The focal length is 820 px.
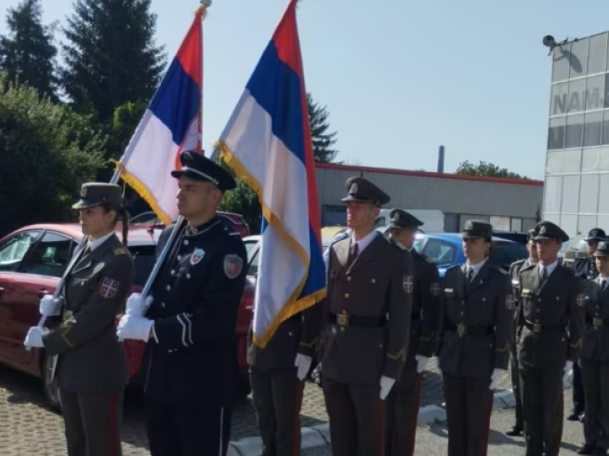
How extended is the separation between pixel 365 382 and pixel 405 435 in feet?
4.79

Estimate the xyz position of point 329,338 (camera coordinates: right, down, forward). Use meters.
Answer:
(0.15, 0.66, 4.93)

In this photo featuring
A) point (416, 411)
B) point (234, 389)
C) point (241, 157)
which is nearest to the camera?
point (234, 389)

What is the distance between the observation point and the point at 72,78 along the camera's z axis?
167 ft

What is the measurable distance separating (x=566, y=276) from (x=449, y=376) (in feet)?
4.45

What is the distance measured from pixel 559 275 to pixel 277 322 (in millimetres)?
2588

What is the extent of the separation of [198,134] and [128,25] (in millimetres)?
47790

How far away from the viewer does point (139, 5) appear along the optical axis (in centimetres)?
5124

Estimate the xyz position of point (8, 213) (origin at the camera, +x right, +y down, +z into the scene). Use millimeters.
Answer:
(-10706, -523, 29897)

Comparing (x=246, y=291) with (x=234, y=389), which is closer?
(x=234, y=389)

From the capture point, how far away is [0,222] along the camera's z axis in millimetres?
30704

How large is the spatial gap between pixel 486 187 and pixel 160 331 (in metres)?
43.2

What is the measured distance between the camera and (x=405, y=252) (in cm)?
496

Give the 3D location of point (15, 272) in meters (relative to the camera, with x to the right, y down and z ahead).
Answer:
(-2.72, 0.42, 7.78)

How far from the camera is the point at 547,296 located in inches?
251

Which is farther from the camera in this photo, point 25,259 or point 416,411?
point 25,259

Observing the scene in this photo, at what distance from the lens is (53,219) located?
30.2 meters

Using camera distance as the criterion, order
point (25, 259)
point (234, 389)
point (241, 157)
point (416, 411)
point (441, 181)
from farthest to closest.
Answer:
point (441, 181) > point (25, 259) > point (416, 411) > point (241, 157) > point (234, 389)

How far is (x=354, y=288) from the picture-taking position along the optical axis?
15.9 feet

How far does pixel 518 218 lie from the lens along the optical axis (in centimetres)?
4601

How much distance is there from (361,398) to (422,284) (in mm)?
1782

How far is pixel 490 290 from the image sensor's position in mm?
5750

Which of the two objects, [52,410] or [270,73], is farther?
[52,410]
